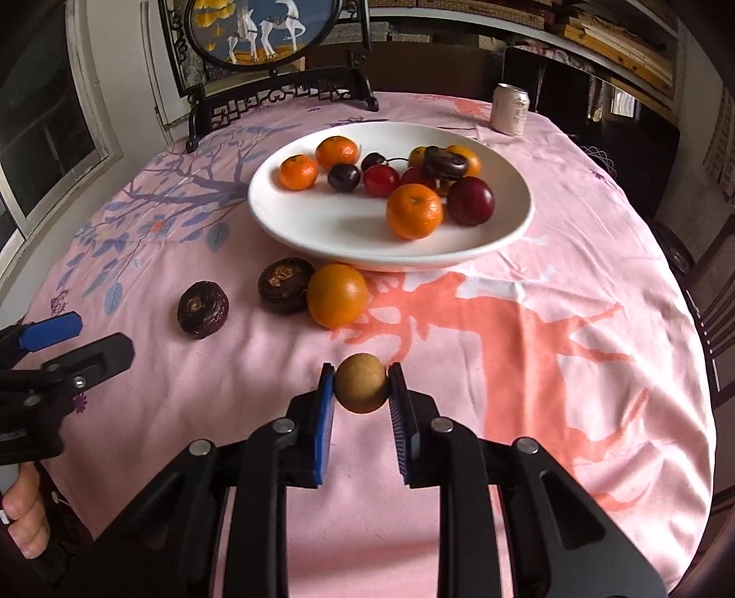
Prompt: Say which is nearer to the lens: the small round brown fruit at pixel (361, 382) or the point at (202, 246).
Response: small round brown fruit at pixel (361, 382)

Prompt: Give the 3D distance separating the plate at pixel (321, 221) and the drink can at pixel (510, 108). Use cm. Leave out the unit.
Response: 39.6

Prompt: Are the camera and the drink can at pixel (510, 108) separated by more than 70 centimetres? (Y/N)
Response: N

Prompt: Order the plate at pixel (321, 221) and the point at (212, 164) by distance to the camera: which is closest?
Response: plate at pixel (321, 221)

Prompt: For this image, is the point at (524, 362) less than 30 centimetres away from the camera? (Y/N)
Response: Y

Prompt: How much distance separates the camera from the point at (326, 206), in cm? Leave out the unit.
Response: 24.1

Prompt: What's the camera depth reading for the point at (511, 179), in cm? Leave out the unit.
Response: 22.9

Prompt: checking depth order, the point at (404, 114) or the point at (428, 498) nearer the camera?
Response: point at (428, 498)

